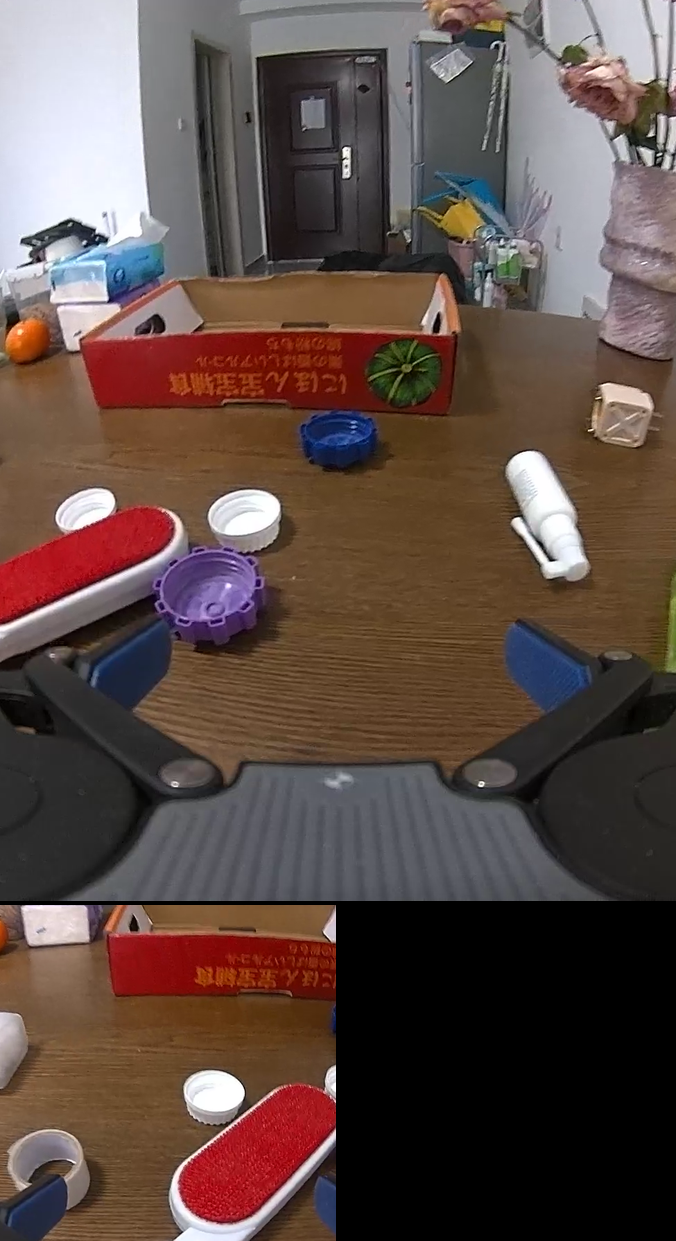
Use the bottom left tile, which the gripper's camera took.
Q1. need distance the red lint brush located at <258, 1154> to the open red cardboard box located at <255, 972>
A1. 232 millimeters.

Q2. Camera-wise, point <219, 1087> or the tape roll located at <47, 1155>, which is closer?
A2. The tape roll located at <47, 1155>.

Q3. What is the depth value of the open red cardboard box located at <255, 972>?
A3. 381 millimeters.

Q4. am i right that point <85, 1106> is further from camera than the red lint brush located at <258, 1154>
A4. Yes.

Q5. Given point <148, 1179> and point <267, 972>, return the one closer to the camera.
A5. Point <148, 1179>.

Q6. Along the viewing direction, how far away is point <62, 1037>?
A6. 349 millimeters.

Q7. Tell me the distance from the viewpoint to point <76, 939>.
A7. 533 millimeters.

Q8. Quick one: depth of point <307, 1042>?
A8. 338 millimeters.

